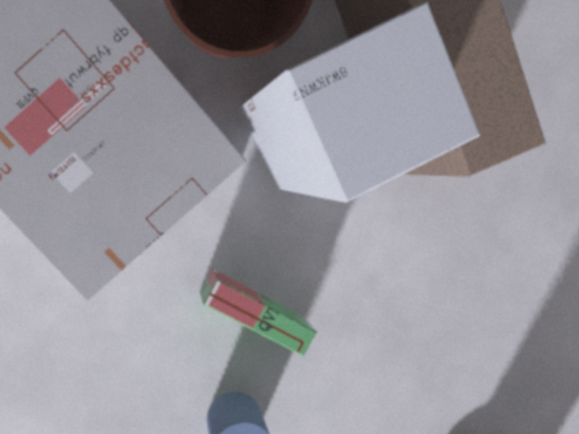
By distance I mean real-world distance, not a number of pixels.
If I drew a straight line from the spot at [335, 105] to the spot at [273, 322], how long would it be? about 18 cm
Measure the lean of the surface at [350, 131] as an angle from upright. about 90 deg
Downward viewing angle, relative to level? about 79 deg
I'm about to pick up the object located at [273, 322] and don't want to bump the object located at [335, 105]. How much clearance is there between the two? about 7 cm
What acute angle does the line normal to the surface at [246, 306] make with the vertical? about 1 deg
